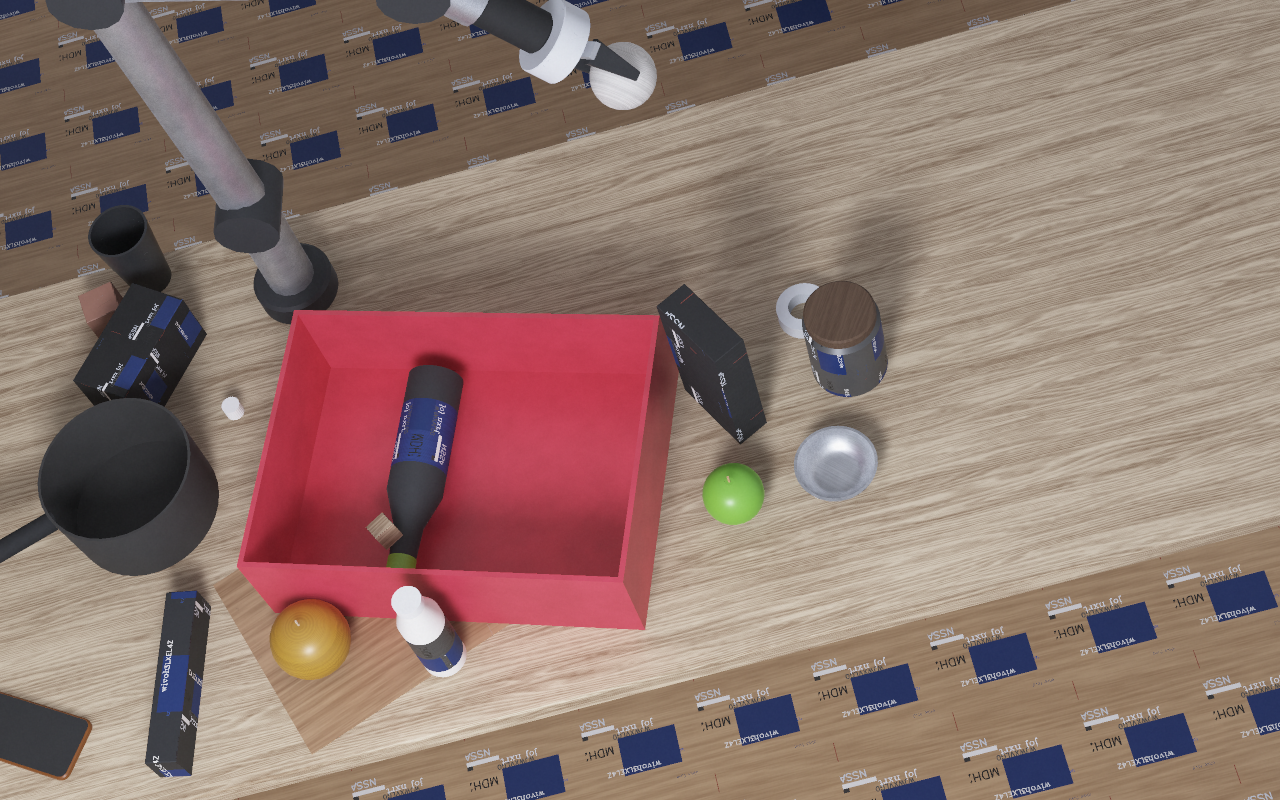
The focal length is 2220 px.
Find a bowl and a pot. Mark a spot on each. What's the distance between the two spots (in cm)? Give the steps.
Bowl: at (835, 463), depth ≈ 230.2 cm
Pot: at (123, 489), depth ≈ 244.6 cm
Offset across the image ≈ 77.3 cm
Depth offset = 244.6 - 230.2 = 14.4 cm
Distance = √(offset across the image² + depth offset²) = √(77.3² + 14.4²) = 78.6 cm
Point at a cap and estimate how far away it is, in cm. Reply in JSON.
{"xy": [232, 408], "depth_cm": 245.5}
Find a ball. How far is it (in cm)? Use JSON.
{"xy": [624, 87], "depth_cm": 216.5}
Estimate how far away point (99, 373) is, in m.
2.43
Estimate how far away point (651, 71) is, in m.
2.18
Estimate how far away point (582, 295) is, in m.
2.46
